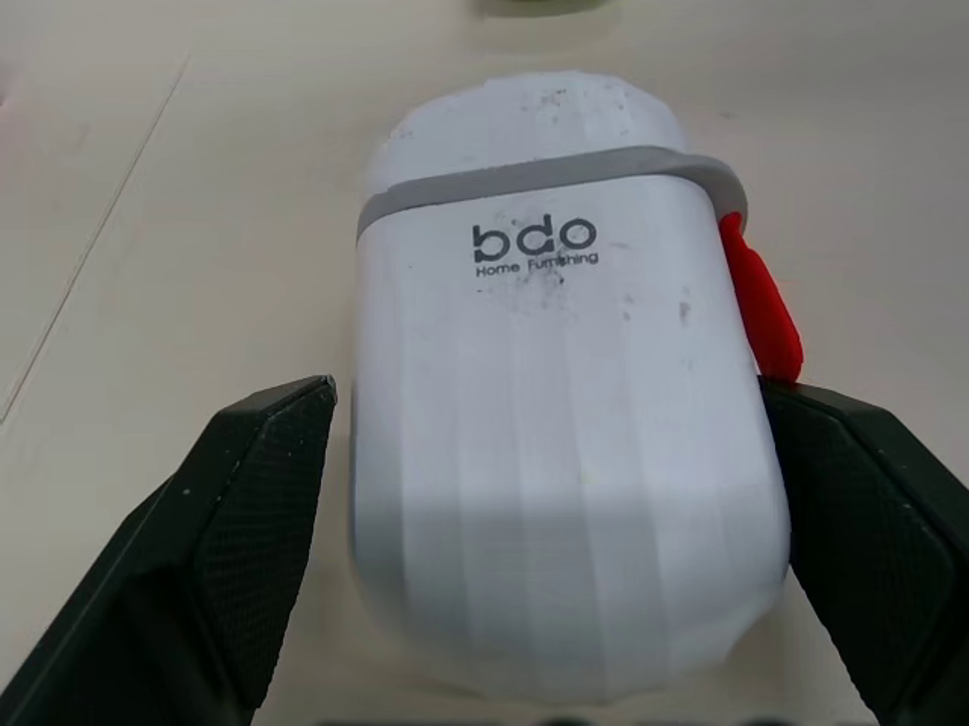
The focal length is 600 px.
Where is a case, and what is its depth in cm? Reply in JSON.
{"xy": [560, 456], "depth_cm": 7.3}
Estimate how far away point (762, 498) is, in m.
0.07
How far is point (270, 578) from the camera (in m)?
0.07
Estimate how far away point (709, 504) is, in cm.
6.9
